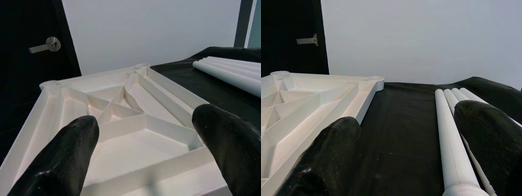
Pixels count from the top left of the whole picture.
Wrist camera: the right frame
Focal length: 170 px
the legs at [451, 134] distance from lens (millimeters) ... 278
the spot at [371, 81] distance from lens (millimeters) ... 516
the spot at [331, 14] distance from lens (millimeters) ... 629
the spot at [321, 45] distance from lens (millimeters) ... 675
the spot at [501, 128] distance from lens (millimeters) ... 66
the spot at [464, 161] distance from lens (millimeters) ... 218
